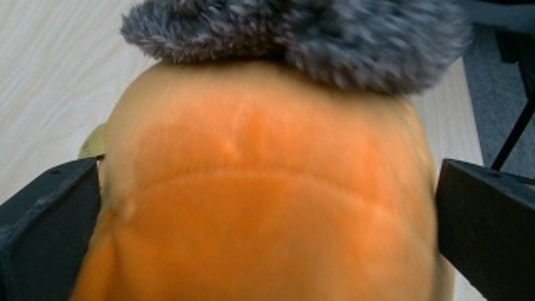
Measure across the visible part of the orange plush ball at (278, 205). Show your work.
Physical size ≈ 8.2 cm
Opposite edges: (102, 205), (433, 205)
Size in the image = 433 − 102 = 331 px
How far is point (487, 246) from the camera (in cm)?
7.7
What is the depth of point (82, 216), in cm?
8.3
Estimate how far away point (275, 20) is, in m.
0.081
